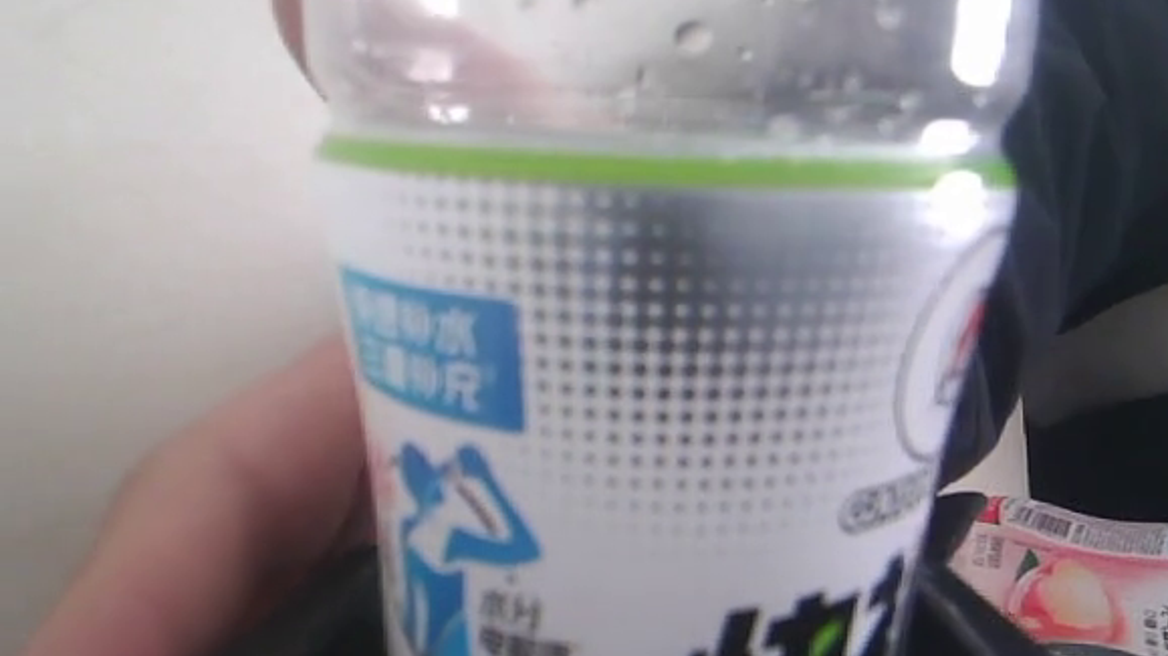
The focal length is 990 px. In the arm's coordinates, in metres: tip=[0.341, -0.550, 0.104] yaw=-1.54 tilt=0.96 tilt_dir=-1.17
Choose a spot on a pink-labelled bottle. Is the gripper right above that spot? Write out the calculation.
Pink-labelled bottle: pixel (1132, 594)
Going straight down, the gripper lands at: (143, 499)
Error right in the picture: about 0.360 m
Error up in the picture: about -0.083 m
Picture right, in the arm's axes = (cos(yaw), sin(yaw)) = (cos(-1.54), sin(-1.54)) = (0.031, -1.000)
Picture up, in the arm's axes = (-sin(yaw), cos(yaw)) = (1.000, 0.031)
Move = error right * picture right + error up * picture up = 0.360 * (0.031, -1.000) + (-0.083) * (1.000, 0.031) = (-0.072, -0.363) m
Goal = tip + move = (0.341, -0.550) + (-0.072, -0.363) = (0.269, -0.913) m
Length of the move = sqrt((-0.072)^2 + (-0.363)^2) = 0.370 m
Lined up (within 0.02 m)? 0.370 >= 0.02, so no
